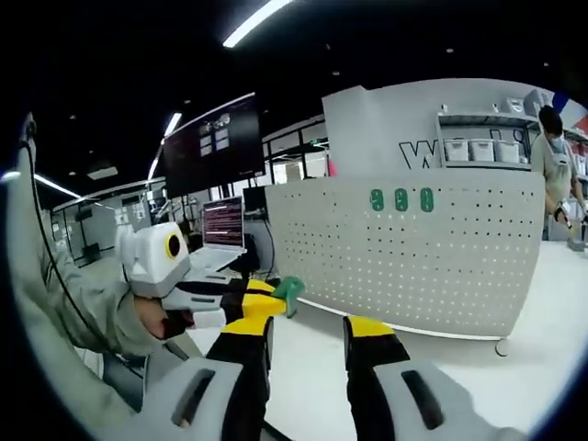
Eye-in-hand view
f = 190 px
Prompt: Given 0.78 meters, is the spot at pixel <275, 194> nearer the camera than that? (yes/no)
Response: yes

Prompt: Depth comparison between the spot at pixel <162, 119> and the spot at pixel <222, 105>: which is farther?
Response: Probably the spot at pixel <162, 119>.

Prompt: whether the spot at pixel <154, 289> is farther from the viewer than the spot at pixel <384, 87>
(yes/no)
Response: no

Prompt: Compared with the spot at pixel <422, 313>, is the spot at pixel <367, 128> closer to the camera? (yes/no)
Response: no

Prompt: Could you tell me how far apart the spot at pixel <154, 289> and the spot at pixel <222, 105> really are? No need to be exact.
Response: Roughly 0.80 meters.

